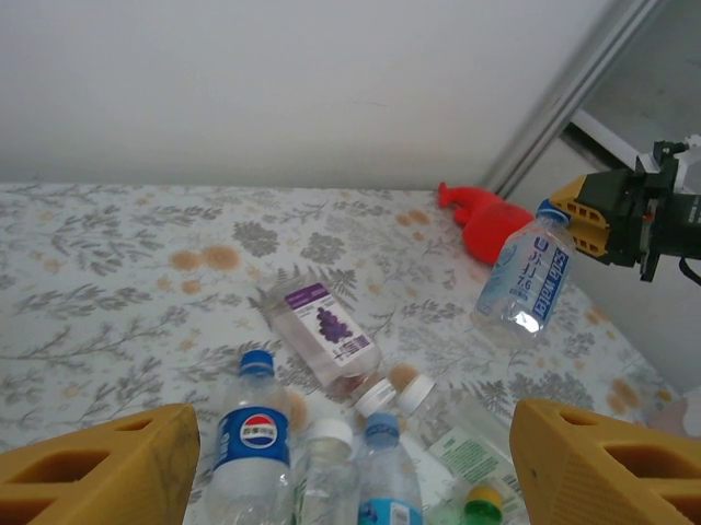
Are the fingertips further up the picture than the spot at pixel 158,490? yes
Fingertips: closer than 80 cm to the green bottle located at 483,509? yes
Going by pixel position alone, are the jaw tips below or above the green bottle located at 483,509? above
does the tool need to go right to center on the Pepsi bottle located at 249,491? no
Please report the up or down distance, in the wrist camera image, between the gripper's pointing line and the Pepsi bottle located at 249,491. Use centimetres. 18.4 down
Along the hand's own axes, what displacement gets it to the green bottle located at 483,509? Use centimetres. 11.6 right; 28.2 down; 17.6 forward
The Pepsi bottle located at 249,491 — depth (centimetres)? 28.0
